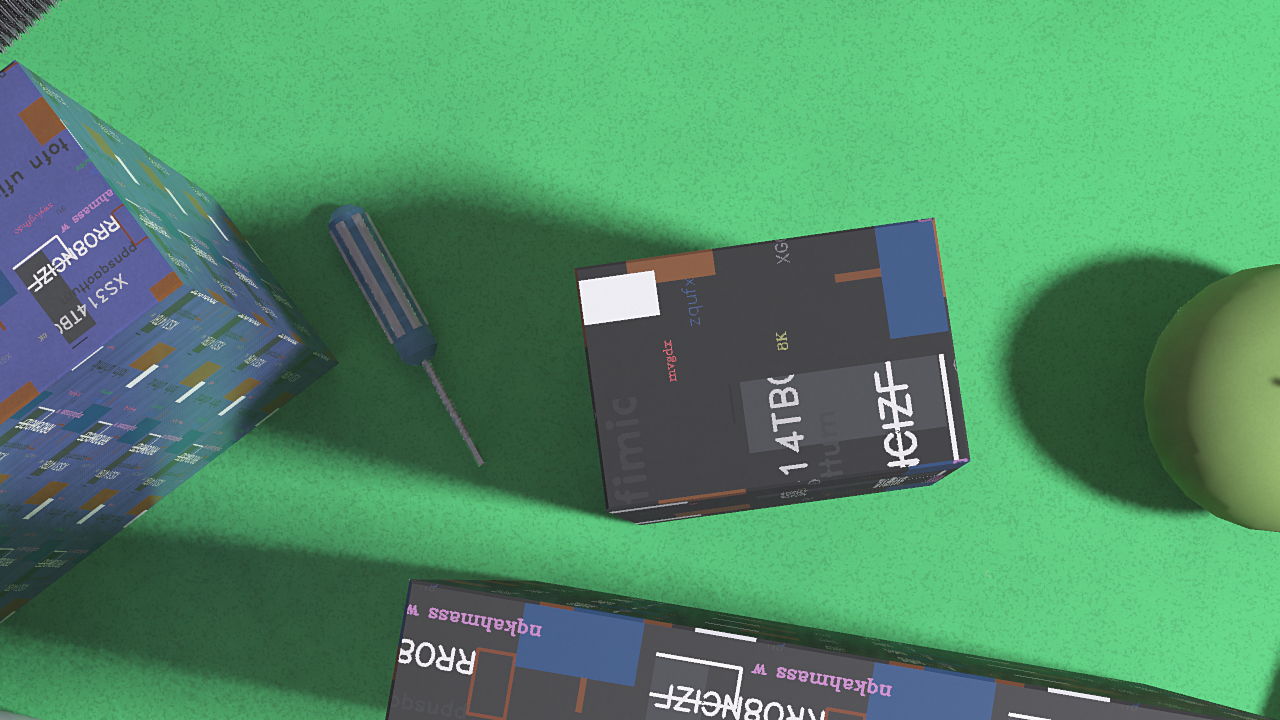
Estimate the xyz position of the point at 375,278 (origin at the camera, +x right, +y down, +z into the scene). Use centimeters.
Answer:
(-8.6, -2.6, 80.6)

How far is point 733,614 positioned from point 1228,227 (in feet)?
0.67

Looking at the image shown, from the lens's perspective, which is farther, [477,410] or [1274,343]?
[477,410]

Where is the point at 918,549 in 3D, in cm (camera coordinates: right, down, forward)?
(9.0, 6.1, 80.2)

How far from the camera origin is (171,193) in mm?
716

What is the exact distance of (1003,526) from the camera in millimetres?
801

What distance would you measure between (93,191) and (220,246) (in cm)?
13.3

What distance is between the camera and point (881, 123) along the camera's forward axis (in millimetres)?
815

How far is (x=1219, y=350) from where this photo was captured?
2.410ft

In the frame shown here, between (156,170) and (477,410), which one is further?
(477,410)

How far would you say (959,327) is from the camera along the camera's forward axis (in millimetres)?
808

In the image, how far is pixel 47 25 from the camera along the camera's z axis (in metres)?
0.83

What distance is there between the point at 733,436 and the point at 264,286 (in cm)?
19.3

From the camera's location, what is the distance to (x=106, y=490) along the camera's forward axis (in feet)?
2.45

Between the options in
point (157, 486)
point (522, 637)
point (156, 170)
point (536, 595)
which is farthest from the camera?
point (157, 486)

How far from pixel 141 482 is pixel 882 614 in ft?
0.78

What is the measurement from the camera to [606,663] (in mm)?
523

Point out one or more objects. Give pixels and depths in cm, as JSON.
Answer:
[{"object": "box", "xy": [772, 373], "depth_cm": 64.6}]
